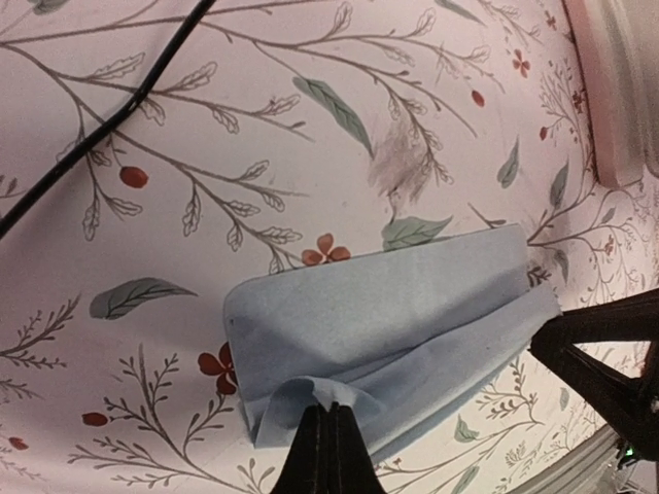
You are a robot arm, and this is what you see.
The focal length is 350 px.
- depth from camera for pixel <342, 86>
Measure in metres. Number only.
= 0.105
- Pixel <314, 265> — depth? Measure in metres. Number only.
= 0.108
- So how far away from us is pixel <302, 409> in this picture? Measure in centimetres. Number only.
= 11.0
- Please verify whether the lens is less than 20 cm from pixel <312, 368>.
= yes
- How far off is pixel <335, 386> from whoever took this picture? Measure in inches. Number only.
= 4.3
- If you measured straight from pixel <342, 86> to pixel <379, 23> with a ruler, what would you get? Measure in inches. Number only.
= 1.2
